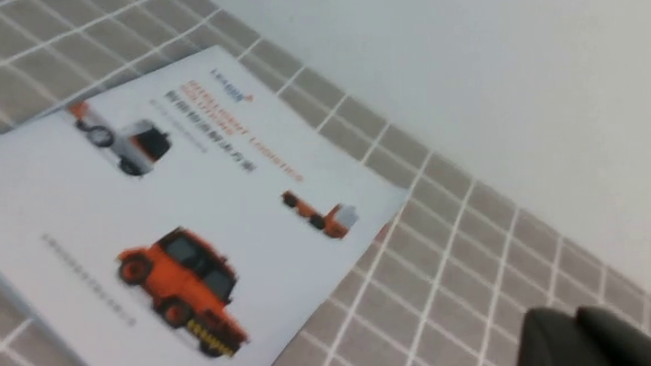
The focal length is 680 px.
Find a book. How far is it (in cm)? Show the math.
Pixel: (171, 221)
Edges: (46, 116), (301, 325)
Size in the image = √((301 - 46)² + (325 - 116)²) = 330 px
Actual size ≈ 20.3 cm
Depth = focal length × actual size / size in the image = 680 × 20.3 / 330 = 41.8 cm
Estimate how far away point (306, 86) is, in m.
0.603
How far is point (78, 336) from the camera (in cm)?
33.7
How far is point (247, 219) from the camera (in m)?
0.452
